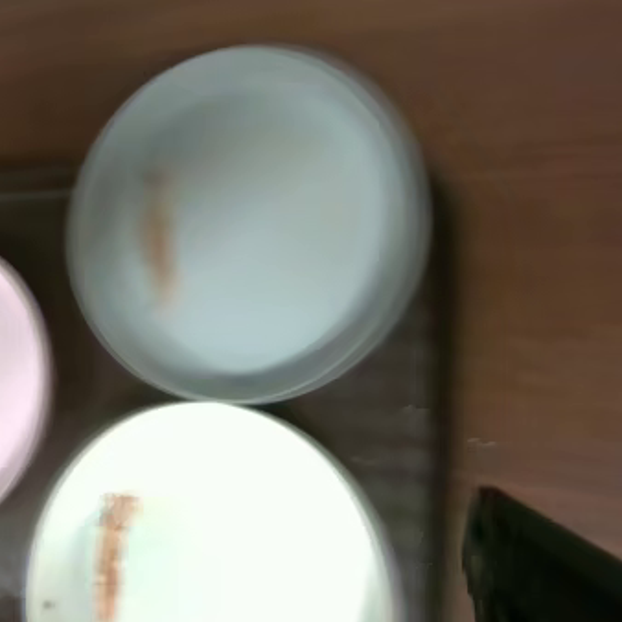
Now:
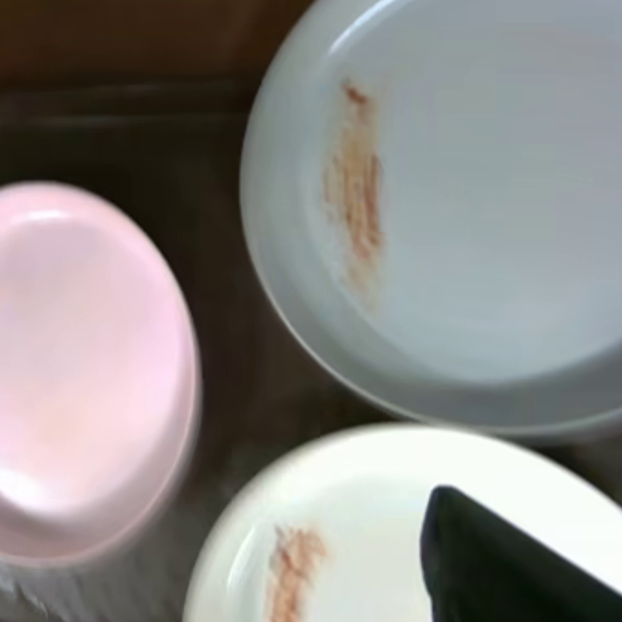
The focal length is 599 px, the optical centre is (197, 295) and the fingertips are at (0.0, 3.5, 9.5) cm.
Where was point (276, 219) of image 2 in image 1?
[98, 263]
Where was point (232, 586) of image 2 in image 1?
[67, 541]
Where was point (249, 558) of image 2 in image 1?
[80, 518]
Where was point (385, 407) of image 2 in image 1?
[173, 392]
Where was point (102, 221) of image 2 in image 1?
out of view
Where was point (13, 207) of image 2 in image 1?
out of view
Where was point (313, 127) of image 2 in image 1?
[124, 198]
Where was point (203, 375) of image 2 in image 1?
[55, 381]
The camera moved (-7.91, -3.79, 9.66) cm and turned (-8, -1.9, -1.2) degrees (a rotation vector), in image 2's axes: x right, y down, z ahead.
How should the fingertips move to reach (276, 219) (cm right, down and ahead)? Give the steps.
In image 1: (98, 263)
Lens distortion: small
With the camera's turn undone = (98, 263) rotated by (8, 1.9, 1.2) degrees = (118, 176)
Shift in x = 118 - 276 = -158 px
Pixels from centre = 118 - 197 = -79 px
Depth = (focal length × move right - pixels from centre × move ahead) / shift = (599 × (-7.91) - (-79) × 9.66) / (-158) = (-4738.09 - (-763.14)) / (-158) = -3974.95 / (-158) = 25.2 cm
Right of the camera = (x - centre x) × depth / focal length = (276 - 197) × 25.2 / 599 = 3.3 cm
Down from the camera = (y - centre y) × depth / focal length = (219 - 295) × 25.2 / 599 = -3.2 cm
Offset = (right, down, depth) - fingertips = (3.3, -3.2, 25.2) - (0.0, 3.5, 9.5) = (3.3, -6.7, 15.7) cm
Between the fingers? no
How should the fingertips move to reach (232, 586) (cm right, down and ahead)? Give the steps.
In image 1: (67, 541)
Lens distortion: small
With the camera's turn undone = (67, 541) rotated by (8, 1.9, 1.2) degrees = (89, 444)
Shift in x = 89 - 232 = -143 px
Pixels from centre = 89 - 197 = -108 px
Depth = (focal length × move right - pixels from centre × move ahead) / shift = (599 × (-7.91) - (-108) × 9.66) / (-143) = (-4738.09 - (-1043.28)) / (-143) = -3694.81 / (-143) = 25.8 cm
Right of the camera = (x - centre x) × depth / focal length = (232 - 197) × 25.8 / 599 = 1.5 cm
Down from the camera = (y - centre y) × depth / focal length = (586 - 295) × 25.8 / 599 = 12.5 cm
Offset = (right, down, depth) - fingertips = (1.5, 12.5, 25.8) - (0.0, 3.5, 9.5) = (1.5, 9.0, 16.3) cm
Between the fingers? no
